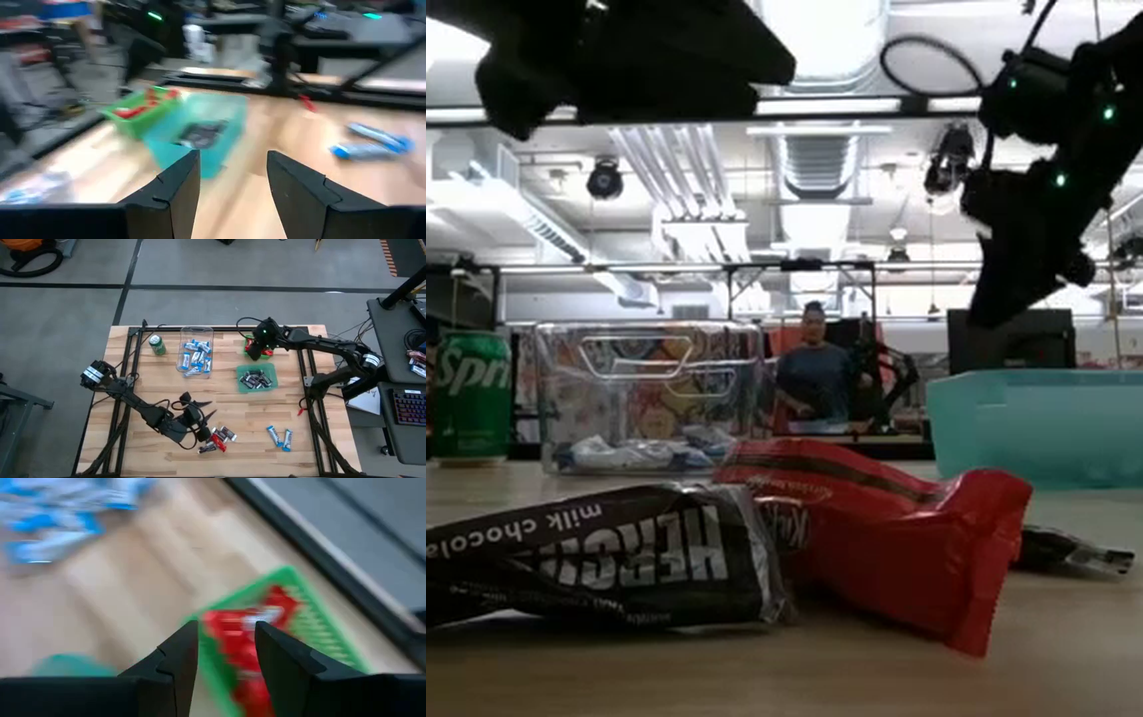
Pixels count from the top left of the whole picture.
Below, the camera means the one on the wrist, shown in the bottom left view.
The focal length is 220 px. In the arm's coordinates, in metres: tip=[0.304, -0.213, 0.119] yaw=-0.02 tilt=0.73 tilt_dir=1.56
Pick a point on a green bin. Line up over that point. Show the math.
Green bin: at (319, 622)
Where the gripper would land: (225, 650)
Gap right in the image ≈ 0.083 m
Gap up in the image ≈ 0.024 m
Image right, in the arm's axes = (cos(yaw), sin(yaw)) = (cos(-0.02), sin(-0.02)) = (1.000, -0.020)
Image up, in the arm's axes = (-sin(yaw), cos(yaw)) = (0.020, 1.000)
Move = gap right * image right + gap up * image up = 0.083 * (1.000, -0.020) + 0.024 * (0.020, 1.000) = (0.083, 0.022) m
New position = tip + move = (0.304, -0.213) + (0.083, 0.022) = (0.387, -0.191) m
Length of the move = sqrt(0.083^2 + 0.022^2) = 0.086 m
Lined up already (within 0.02 m)? 0.086 >= 0.02, so no
